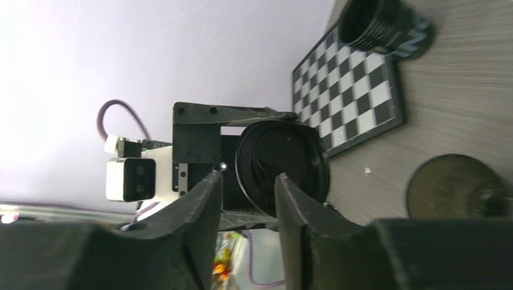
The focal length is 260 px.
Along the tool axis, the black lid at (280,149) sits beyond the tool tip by 5.2 cm.
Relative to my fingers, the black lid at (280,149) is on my right.
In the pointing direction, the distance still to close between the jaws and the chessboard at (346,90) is 34.0 cm.
